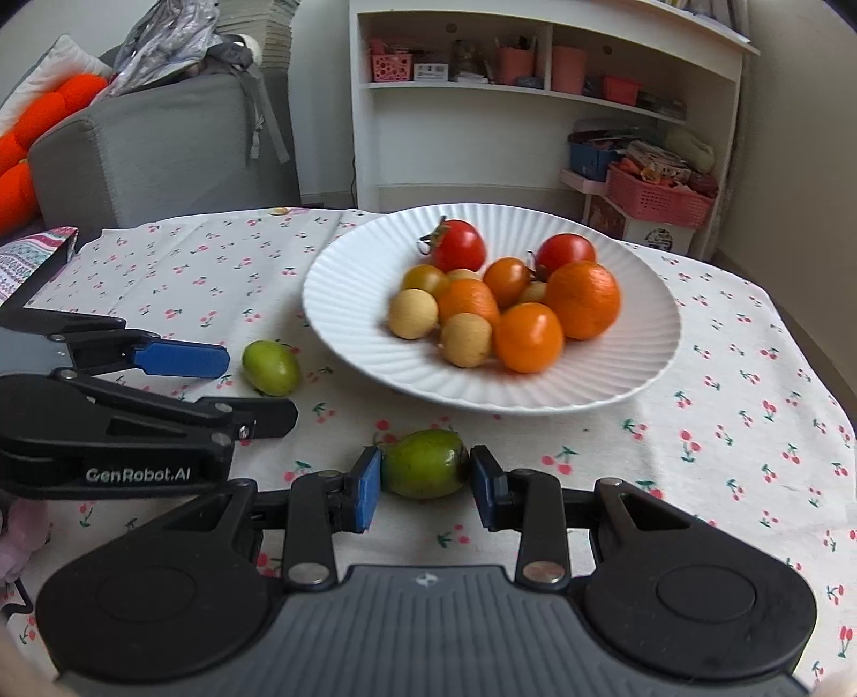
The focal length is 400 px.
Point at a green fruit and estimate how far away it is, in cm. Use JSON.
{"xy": [426, 464], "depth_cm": 13.0}
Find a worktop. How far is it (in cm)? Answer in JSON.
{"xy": [750, 429], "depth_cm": 16.9}
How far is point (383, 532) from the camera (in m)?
0.14
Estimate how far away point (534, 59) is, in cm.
85.8
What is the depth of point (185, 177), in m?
0.53
